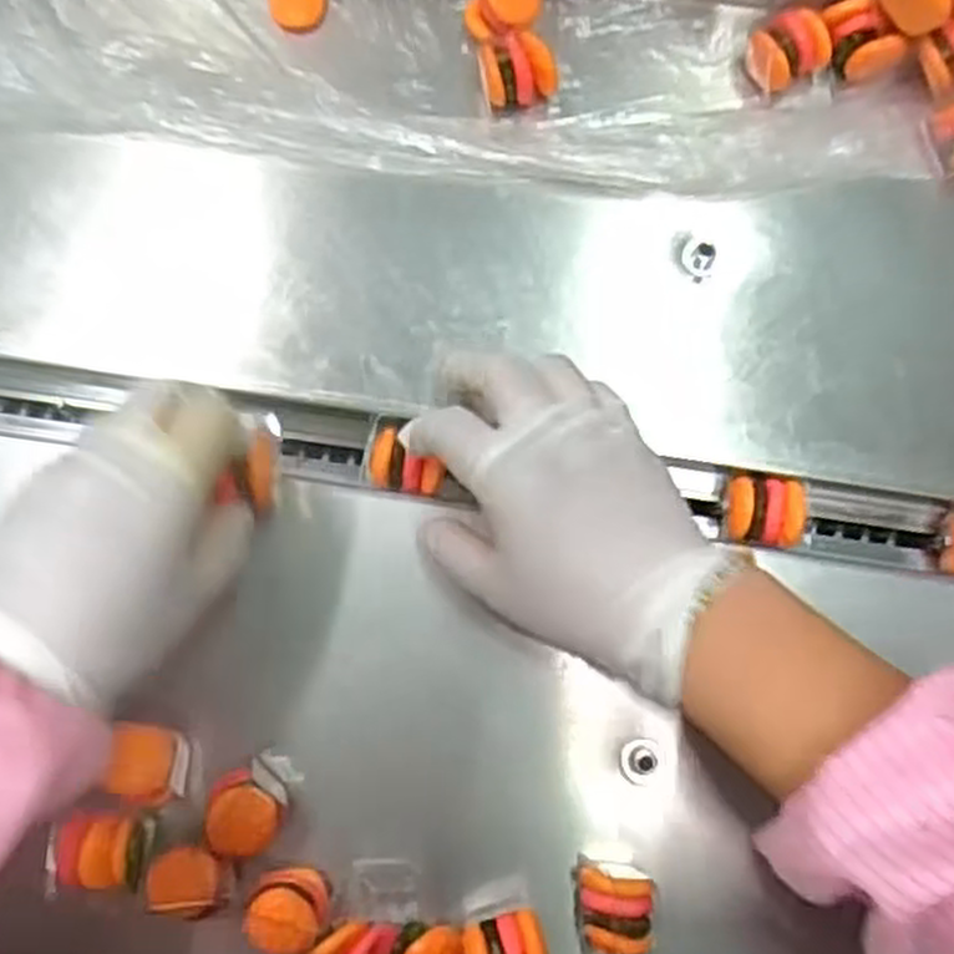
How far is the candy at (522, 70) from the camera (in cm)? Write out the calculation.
Edges: (480, 70), (557, 70)
Physical size: about 3.6 cm
Size in the image = 557 - 480 = 77 px
Focal length: about 1000 px
Distance = focal length * physical size / size in the image = 1000 * 3.6 / 77 = 46.8 cm
